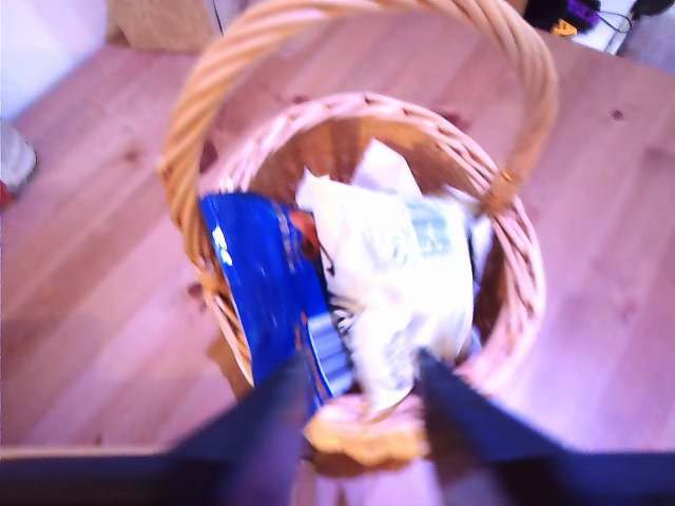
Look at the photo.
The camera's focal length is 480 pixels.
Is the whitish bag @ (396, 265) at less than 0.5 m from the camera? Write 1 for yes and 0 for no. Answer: 1
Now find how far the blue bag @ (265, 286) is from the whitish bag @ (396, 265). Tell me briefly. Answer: ~0.060 m
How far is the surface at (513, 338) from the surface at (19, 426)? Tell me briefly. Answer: About 0.362 m, straight-line.
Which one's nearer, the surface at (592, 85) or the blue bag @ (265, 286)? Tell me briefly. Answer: The nearer one is the blue bag @ (265, 286).
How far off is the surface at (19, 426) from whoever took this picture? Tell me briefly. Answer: Roughly 0.361 m.
